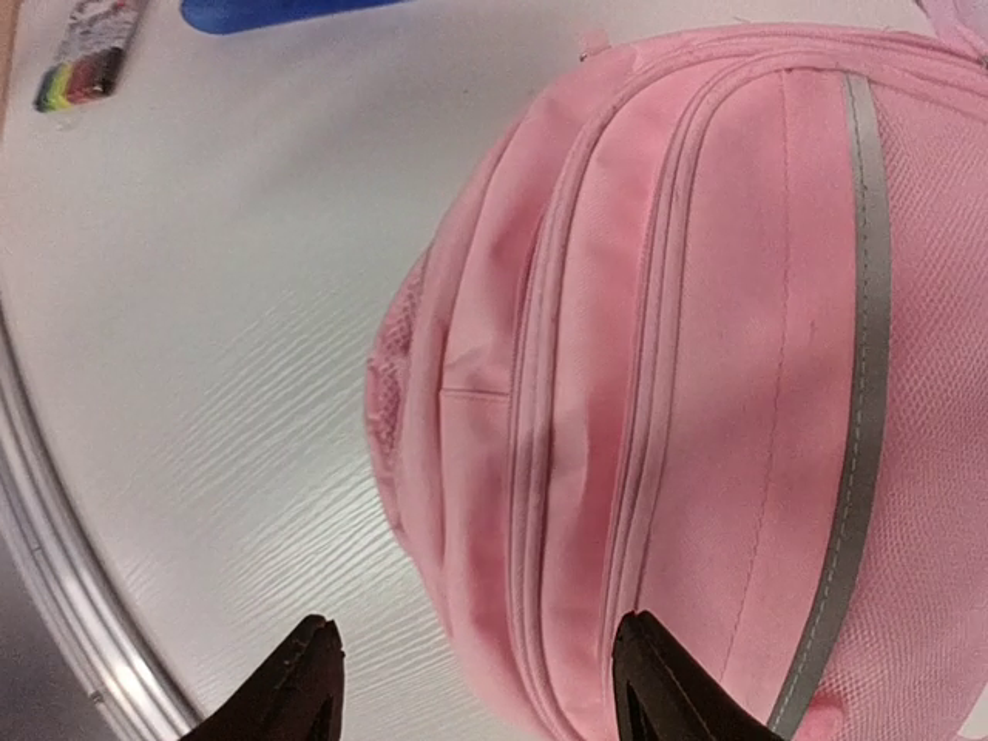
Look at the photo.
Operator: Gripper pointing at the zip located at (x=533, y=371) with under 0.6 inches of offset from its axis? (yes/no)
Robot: no
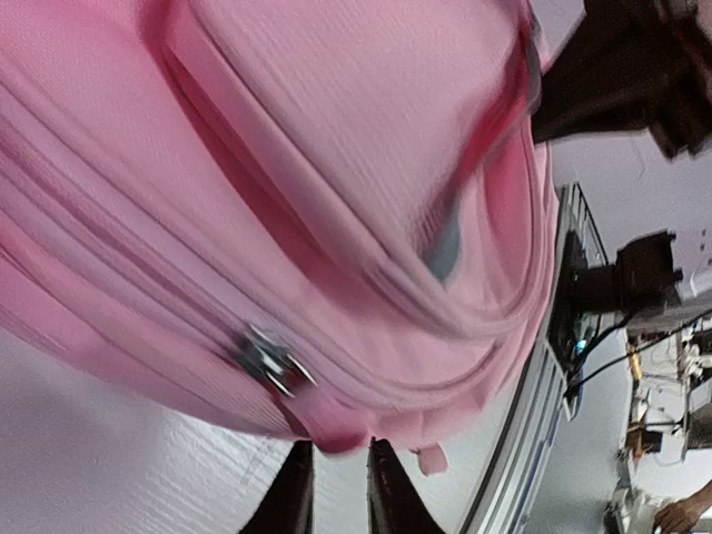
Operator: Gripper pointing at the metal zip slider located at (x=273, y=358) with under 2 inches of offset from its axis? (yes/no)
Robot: yes
